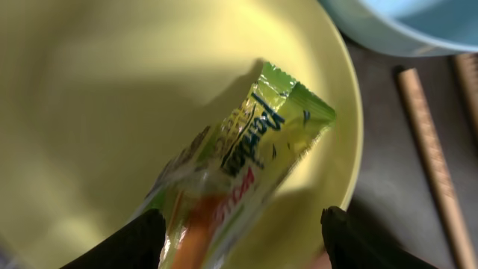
the yellow plate located at (123, 69) axial distance ahead of gripper: 6 cm
sideways offset of the yellow plate located at (123, 69) from fingertips: 6 cm to the left
fingers-to-yellow plate located at (123, 69) vertical offset, tool frame: 5 cm up
